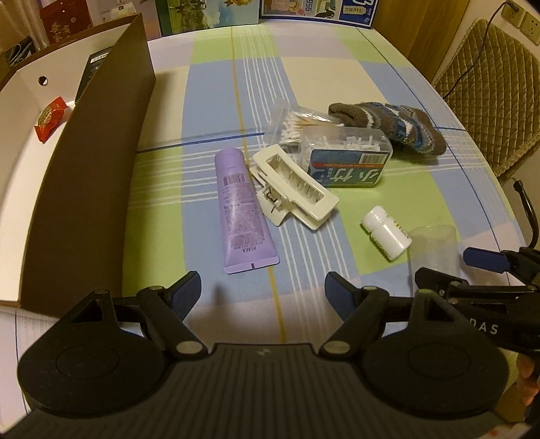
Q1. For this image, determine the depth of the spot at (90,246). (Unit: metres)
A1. 0.147

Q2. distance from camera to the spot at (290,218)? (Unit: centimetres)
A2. 23.0

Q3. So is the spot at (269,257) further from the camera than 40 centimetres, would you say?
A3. nope

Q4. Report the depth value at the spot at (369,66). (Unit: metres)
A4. 0.367

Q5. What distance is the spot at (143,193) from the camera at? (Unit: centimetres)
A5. 23.4

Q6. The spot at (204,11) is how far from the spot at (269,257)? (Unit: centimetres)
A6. 47.8

